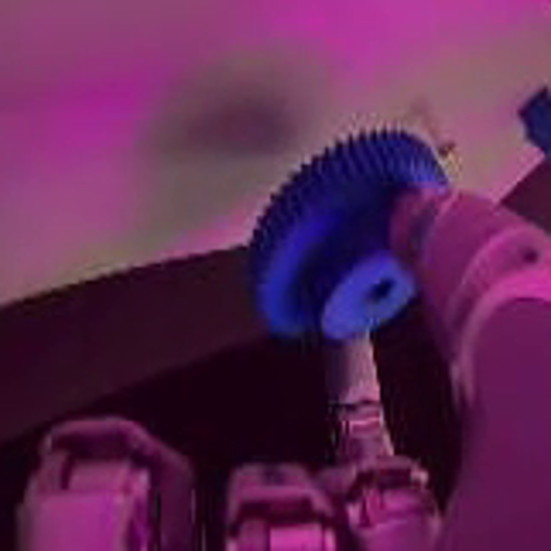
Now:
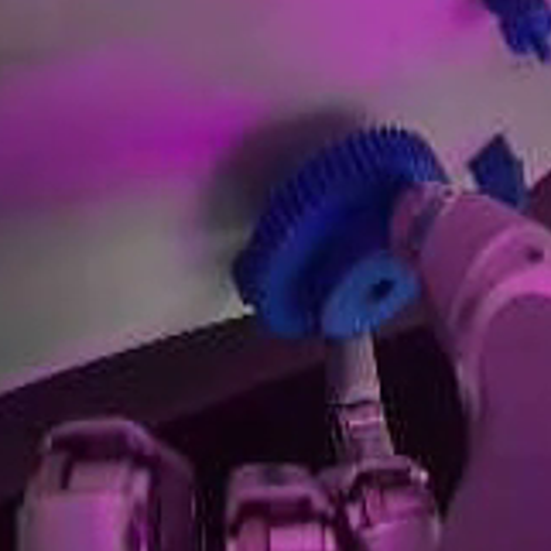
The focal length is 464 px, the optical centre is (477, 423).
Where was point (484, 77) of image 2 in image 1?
[540, 35]
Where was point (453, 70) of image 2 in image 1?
[519, 27]
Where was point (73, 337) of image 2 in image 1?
[196, 222]
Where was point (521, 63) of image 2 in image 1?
out of view
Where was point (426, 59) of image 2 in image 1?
[501, 17]
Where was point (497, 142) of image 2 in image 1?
[544, 92]
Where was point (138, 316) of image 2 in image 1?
[250, 213]
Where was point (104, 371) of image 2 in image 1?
[208, 265]
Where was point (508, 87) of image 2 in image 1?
out of view
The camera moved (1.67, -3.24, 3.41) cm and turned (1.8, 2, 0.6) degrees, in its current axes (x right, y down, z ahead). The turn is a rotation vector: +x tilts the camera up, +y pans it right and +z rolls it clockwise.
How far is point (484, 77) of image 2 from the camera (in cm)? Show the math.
Same point in image 1: (540, 35)
Lens distortion: too large to triangulate
Depth ≈ 13.7 cm
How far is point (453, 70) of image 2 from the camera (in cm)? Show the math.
Same point in image 1: (519, 27)
Lens distortion: too large to triangulate
Depth ≈ 12.5 cm
